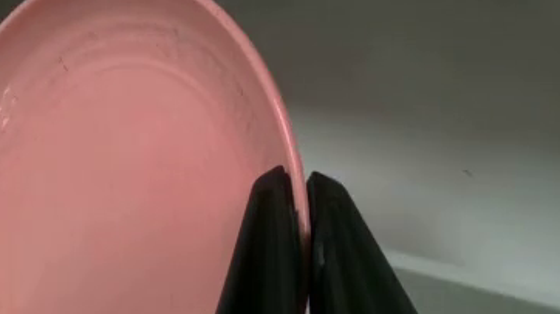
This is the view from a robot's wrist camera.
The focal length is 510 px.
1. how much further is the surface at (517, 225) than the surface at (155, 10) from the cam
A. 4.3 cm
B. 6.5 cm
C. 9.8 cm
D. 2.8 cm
C. 9.8 cm
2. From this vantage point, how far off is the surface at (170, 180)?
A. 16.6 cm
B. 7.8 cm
A. 16.6 cm
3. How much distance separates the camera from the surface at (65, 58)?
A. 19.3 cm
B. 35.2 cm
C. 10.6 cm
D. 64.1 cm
A. 19.3 cm
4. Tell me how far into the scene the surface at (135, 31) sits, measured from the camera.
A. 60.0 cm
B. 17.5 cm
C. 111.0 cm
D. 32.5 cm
B. 17.5 cm
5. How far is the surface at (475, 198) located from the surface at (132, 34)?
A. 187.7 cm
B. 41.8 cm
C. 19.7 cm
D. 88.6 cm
C. 19.7 cm
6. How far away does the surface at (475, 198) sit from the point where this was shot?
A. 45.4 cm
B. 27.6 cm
B. 27.6 cm
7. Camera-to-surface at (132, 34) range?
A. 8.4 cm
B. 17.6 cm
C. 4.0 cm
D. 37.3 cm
B. 17.6 cm
